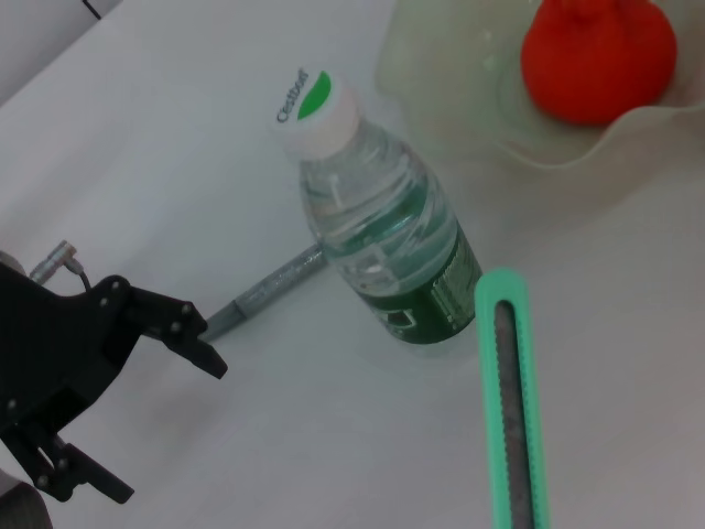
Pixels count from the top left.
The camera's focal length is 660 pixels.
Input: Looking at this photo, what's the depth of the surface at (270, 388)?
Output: approx. 396 mm
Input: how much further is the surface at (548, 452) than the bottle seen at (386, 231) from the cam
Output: approx. 46 mm
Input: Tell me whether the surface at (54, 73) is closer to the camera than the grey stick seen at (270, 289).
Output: no
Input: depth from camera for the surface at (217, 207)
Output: approx. 495 mm
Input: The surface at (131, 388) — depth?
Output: approx. 439 mm
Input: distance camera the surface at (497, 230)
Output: approx. 388 mm
